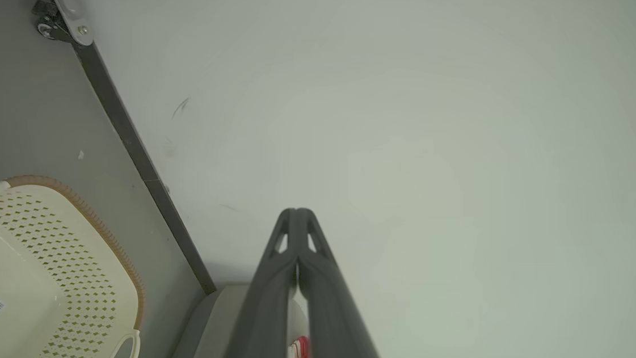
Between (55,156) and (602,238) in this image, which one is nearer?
(55,156)

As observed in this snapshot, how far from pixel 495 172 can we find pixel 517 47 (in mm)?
237

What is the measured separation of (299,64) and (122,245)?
20.25 inches

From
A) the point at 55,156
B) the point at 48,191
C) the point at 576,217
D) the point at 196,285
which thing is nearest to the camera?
the point at 48,191

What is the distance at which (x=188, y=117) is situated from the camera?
552mm

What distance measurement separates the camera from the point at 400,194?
626mm

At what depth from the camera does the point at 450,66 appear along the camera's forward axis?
1.579ft

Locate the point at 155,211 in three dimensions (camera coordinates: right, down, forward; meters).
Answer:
(-0.400, 0.081, 0.663)

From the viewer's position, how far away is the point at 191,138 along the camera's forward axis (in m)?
0.576

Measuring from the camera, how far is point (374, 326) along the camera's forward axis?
2.845 ft

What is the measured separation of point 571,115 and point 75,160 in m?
0.899

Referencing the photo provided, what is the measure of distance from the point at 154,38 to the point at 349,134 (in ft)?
1.304

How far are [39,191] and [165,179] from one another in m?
0.332

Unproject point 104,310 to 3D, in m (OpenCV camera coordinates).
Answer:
(-0.335, 0.207, 0.409)

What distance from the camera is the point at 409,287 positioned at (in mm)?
771

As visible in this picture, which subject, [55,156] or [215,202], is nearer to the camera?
[55,156]

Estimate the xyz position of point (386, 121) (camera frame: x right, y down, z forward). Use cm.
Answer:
(12.9, -10.8, 54.0)

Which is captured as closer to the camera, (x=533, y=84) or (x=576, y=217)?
(x=533, y=84)

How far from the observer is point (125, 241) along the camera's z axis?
0.563 meters

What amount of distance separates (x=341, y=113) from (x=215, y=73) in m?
0.246

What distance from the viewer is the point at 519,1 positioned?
424 mm

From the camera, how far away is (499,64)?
475 mm

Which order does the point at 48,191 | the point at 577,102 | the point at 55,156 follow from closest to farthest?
the point at 48,191
the point at 55,156
the point at 577,102
